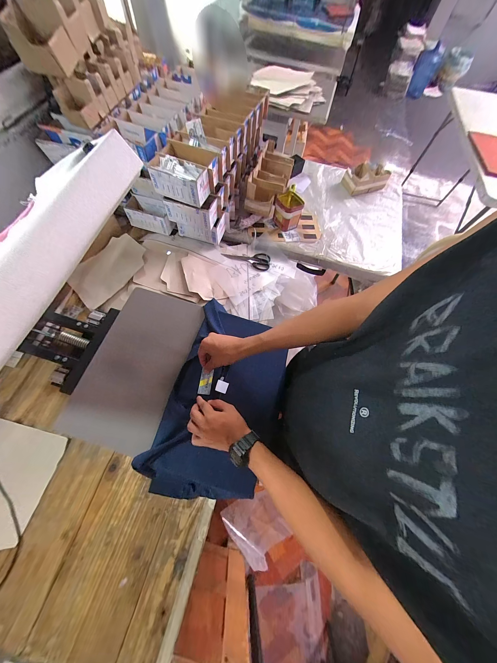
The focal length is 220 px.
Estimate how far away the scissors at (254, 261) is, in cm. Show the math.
Edges: (224, 256), (269, 256)
Physical size across the view ≈ 16.9 cm
Apparent size = 269 − 224 = 45 px
Distance from the camera = focal length × physical size / apparent size = 220 × 16.9 / 45 = 82.6 cm
